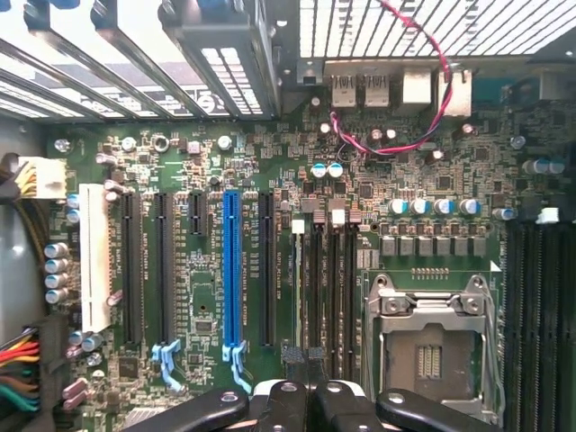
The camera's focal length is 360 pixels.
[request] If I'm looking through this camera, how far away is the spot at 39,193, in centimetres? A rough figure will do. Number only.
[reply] 20
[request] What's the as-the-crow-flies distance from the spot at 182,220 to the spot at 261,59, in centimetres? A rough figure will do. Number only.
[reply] 12
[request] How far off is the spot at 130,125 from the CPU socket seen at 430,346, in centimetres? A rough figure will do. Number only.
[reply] 23
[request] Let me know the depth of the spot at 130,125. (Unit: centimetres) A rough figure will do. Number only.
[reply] 22
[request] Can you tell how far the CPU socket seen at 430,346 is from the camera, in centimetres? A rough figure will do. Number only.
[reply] 21
